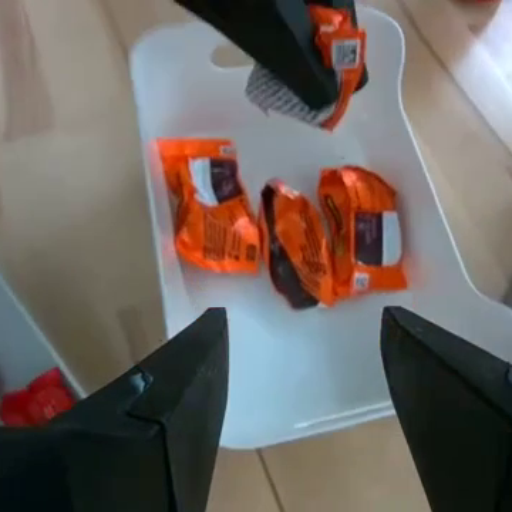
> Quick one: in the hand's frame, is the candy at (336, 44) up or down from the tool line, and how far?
Up by 65 mm
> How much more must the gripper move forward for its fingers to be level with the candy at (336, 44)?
51 mm
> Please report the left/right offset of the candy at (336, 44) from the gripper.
Right by 7 mm
